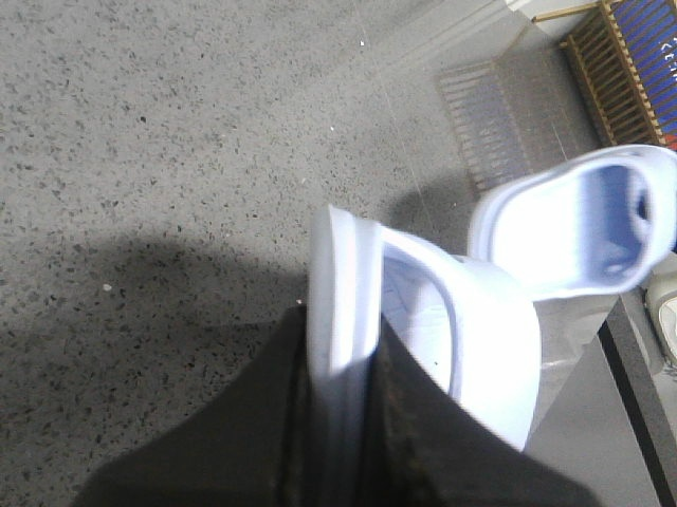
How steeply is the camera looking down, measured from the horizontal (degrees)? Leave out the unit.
35
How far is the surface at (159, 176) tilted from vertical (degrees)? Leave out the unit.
90
